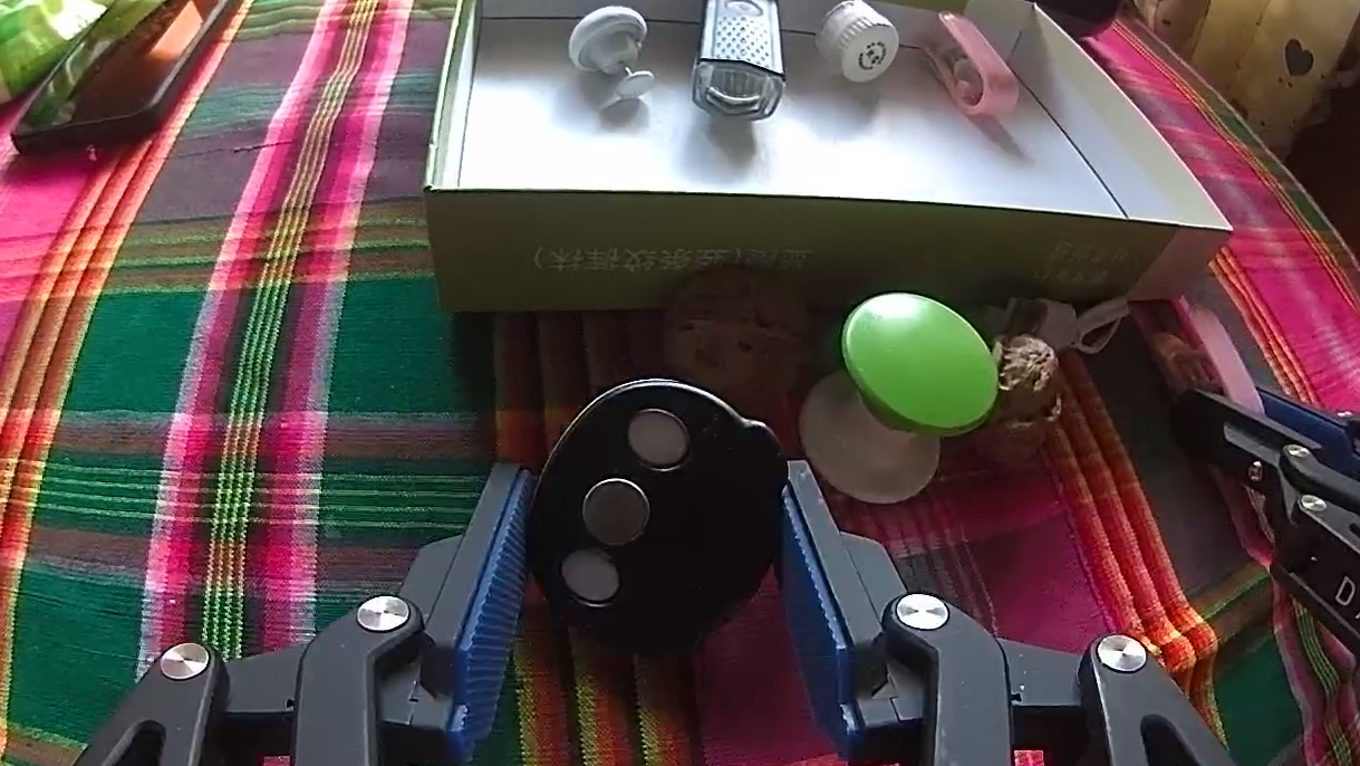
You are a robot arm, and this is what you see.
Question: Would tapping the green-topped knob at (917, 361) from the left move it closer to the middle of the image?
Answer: no

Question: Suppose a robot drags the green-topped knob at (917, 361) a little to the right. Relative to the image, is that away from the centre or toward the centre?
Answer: away from the centre

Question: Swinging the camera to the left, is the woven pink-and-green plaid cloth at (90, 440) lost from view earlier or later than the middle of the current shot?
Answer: later

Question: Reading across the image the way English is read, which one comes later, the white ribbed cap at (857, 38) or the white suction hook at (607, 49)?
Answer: the white ribbed cap

